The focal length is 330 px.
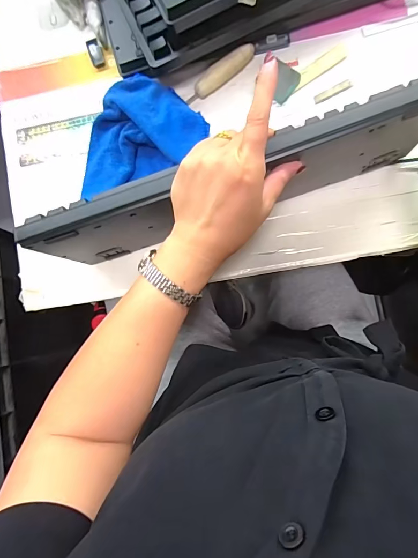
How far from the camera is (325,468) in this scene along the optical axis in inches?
6.61

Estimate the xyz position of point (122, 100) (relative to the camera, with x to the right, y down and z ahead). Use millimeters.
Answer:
(-108, -225, 431)

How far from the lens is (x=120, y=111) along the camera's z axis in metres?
0.437

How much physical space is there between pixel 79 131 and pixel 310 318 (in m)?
0.443

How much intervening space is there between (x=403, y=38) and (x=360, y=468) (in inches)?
20.55

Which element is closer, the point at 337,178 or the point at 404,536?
the point at 404,536

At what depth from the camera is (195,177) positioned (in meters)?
0.282

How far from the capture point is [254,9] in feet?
1.261

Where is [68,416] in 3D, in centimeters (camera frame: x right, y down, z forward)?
(-11.6, 11.5, 28.3)

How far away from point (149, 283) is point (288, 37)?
391 millimetres

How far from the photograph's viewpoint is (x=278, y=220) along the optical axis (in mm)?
433

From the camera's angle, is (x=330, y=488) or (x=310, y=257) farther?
(x=310, y=257)

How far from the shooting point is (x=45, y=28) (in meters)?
0.505

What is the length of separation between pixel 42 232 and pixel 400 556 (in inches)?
13.53

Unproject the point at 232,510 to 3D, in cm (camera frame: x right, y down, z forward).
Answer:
(1.3, 11.9, 16.8)

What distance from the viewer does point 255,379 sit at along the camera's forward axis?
0.991ft

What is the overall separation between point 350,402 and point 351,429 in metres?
0.027

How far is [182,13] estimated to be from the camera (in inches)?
14.46

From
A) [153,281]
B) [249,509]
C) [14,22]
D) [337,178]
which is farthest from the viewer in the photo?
[14,22]

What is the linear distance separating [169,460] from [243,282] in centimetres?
95.7

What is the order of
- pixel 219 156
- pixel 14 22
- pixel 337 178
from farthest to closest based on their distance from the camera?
pixel 14 22
pixel 337 178
pixel 219 156

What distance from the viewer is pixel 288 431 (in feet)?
0.660
